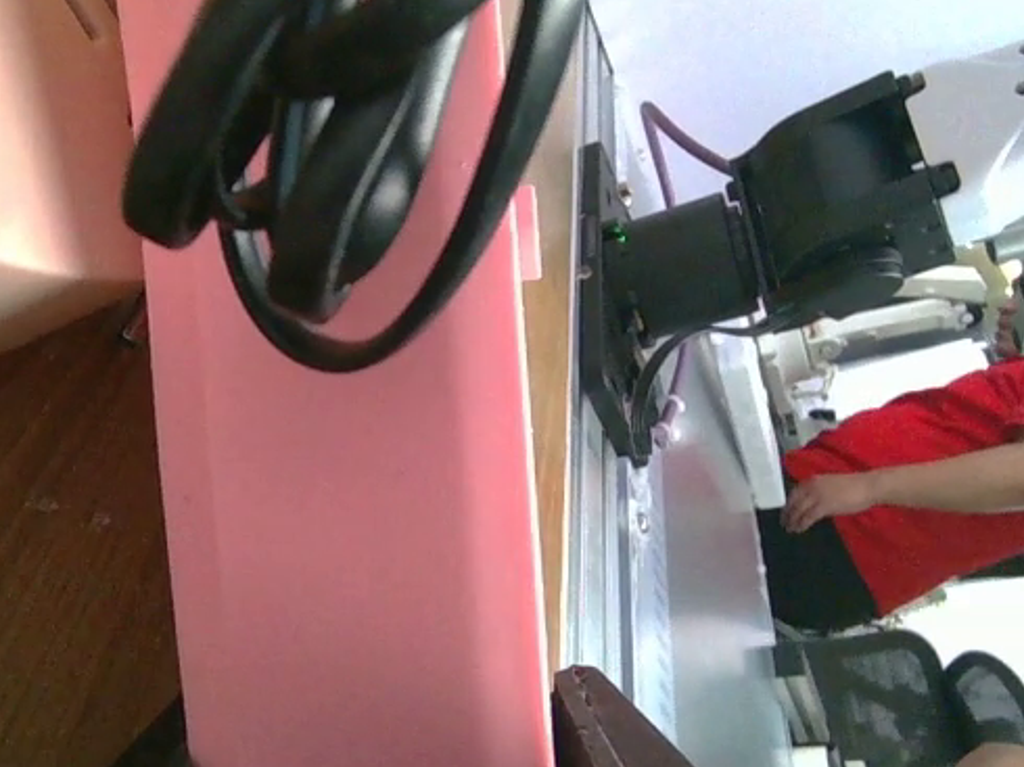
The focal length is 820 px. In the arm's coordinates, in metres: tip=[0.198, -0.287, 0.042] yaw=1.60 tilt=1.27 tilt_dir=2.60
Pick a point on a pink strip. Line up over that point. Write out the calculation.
Pink strip: pixel (360, 542)
Where the gripper would land: (404, 718)
Error right in the image ≈ -0.030 m
Error up in the image ≈ 0.010 m
Image right, in the arm's axes = (cos(yaw), sin(yaw)) = (cos(1.60), sin(1.60)) = (-0.029, 1.000)
Image up, in the arm's axes = (-sin(yaw), cos(yaw)) = (-1.000, -0.029)
Move = error right × image right + error up × image up = -0.030 × (-0.029, 1.000) + 0.010 × (-1.000, -0.029) = (-0.009, -0.030) m
Target = tip + move = (0.198, -0.287) + (-0.009, -0.030) = (0.189, -0.317) m
Distance to move = √((-0.009)² + (-0.030)²) = 0.031 m
Lined up before the move (within 0.02 m)? 0.031 ≥ 0.02, so no
